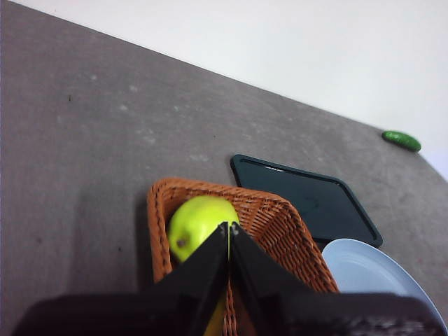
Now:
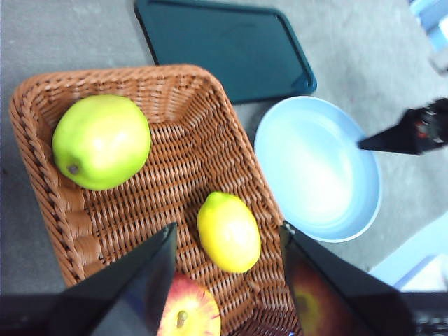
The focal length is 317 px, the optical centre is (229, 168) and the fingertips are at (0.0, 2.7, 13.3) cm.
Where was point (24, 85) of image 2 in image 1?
[161, 180]
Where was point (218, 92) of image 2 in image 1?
[296, 216]
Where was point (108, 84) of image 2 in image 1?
[213, 194]
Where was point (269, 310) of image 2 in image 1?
out of view
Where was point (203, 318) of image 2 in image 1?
out of view
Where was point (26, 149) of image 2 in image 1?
[154, 220]
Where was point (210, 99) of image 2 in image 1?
[287, 222]
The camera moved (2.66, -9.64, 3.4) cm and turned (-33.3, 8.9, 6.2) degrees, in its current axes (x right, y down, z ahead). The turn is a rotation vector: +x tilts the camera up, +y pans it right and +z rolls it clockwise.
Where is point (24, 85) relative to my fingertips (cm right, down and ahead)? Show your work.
Match in image 1: (161, 180)
Lens distortion: small
Corrected for the turn = (161, 180) rotated by (33.3, -8.9, -6.2) degrees = (80, -15)
Shift in y = -15 - 85 = -100 px
Pixels from centre = -15 - 168 = -183 px
Depth = (focal length × move down - pixels from centre × move ahead) / shift = (317 × (-9.64) - (-183) × 3.4) / (-100) = (-3055.88 - (-622.2)) / (-100) = -2433.68 / (-100) = 24.3 cm
Right of the camera ≈ -15.5 cm
Down from the camera ≈ -6.4 cm
Offset = (right, down, depth) - fingertips = (-15.5, -6.4, 24.3) - (0.0, 2.7, 13.3) = (-15.5, -9.1, 11.0) cm
Between the fingers? no
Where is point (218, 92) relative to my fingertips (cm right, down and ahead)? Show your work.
Match in image 1: (296, 216)
Lens distortion: small
Corrected for the turn = (296, 216) rotated by (33.3, -8.9, -6.2) degrees = (243, 18)
Shift in y = 18 - 92 = -74 px
Pixels from centre = 18 - 168 = -150 px
Depth = (focal length × move down - pixels from centre × move ahead) / shift = (317 × (-9.64) - (-150) × 3.4) / (-74) = (-3055.88 - (-510)) / (-74) = -2545.88 / (-74) = 34.4 cm
Right of the camera = (x - centre x) × depth / focal length = (218 - 229) × 34.4 / 317 = -1.2 cm
Down from the camera = (y - centre y) × depth / focal length = (92 - 168) × 34.4 / 317 = -8.2 cm
Offset = (right, down, depth) - fingertips = (-1.2, -8.2, 34.4) - (0.0, 2.7, 13.3) = (-1.2, -10.9, 21.1) cm
Between the fingers? no
